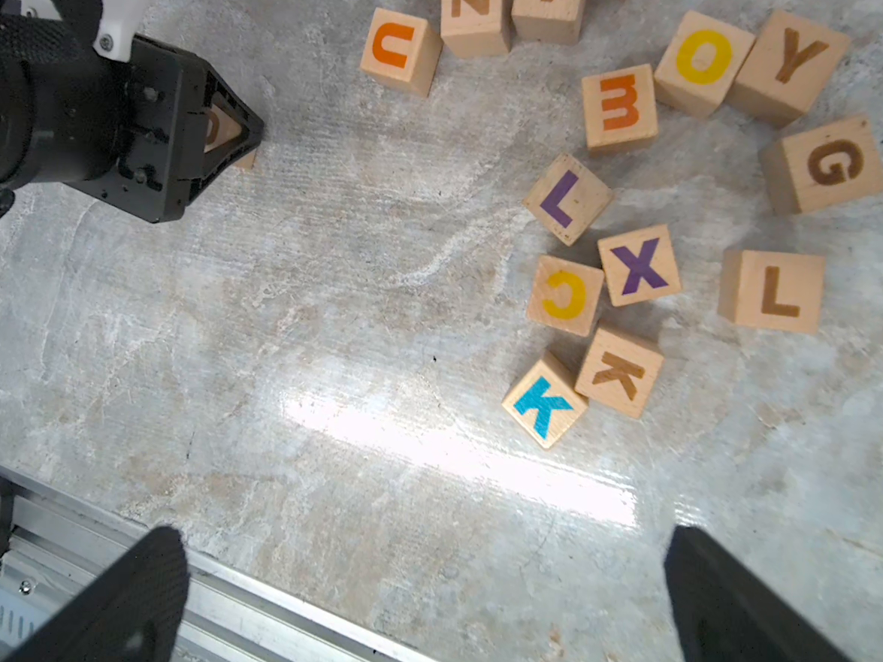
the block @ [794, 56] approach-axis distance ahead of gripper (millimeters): 154
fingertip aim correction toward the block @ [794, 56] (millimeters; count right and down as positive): +142, -67
